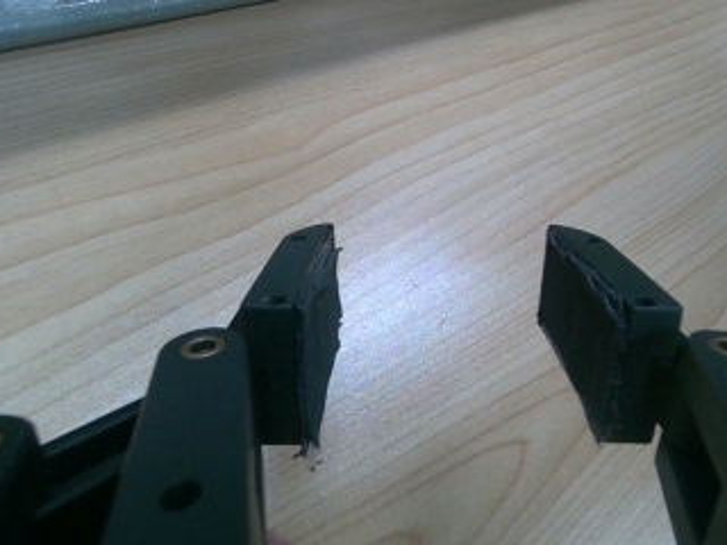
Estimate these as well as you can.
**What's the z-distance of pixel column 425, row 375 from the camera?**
14.2 cm

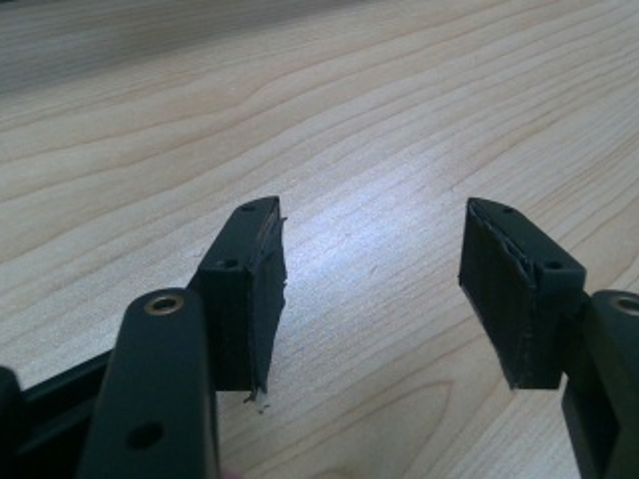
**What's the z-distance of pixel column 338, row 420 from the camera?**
11.8 cm

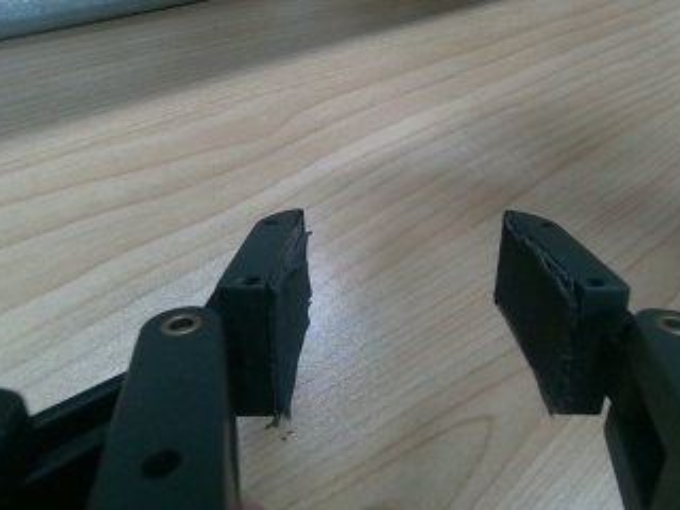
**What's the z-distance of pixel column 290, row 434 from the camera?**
12.2 cm

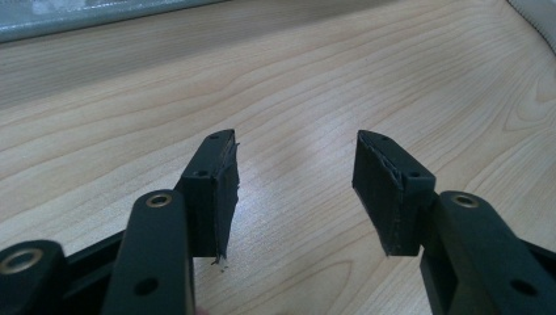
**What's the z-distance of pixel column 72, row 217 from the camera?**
12.1 cm

